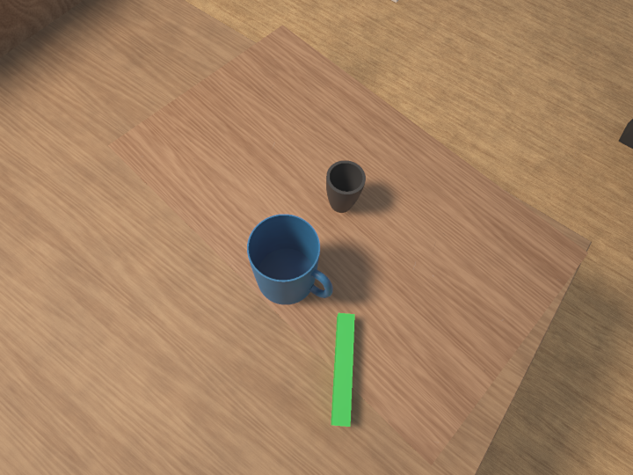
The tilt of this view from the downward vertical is 23°.
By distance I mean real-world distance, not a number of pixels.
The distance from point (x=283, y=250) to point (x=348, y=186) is 134mm.
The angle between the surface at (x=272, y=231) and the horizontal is 89°.
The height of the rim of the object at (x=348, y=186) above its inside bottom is 66mm.
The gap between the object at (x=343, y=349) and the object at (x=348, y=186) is 149mm.
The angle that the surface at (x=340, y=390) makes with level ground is 0°.
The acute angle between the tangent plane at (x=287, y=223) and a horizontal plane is 90°.
